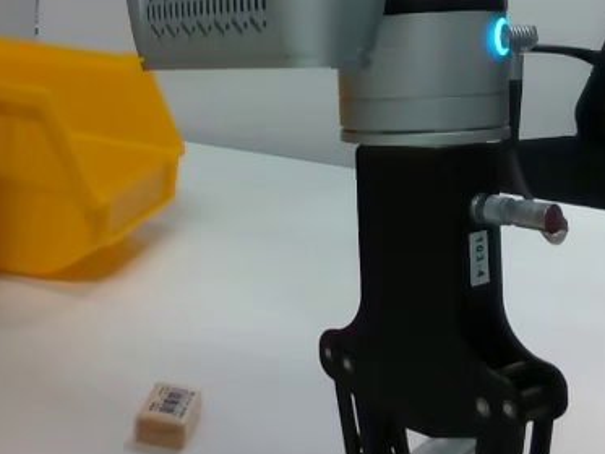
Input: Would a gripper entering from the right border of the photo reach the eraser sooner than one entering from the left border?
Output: no
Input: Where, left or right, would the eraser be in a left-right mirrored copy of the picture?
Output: right
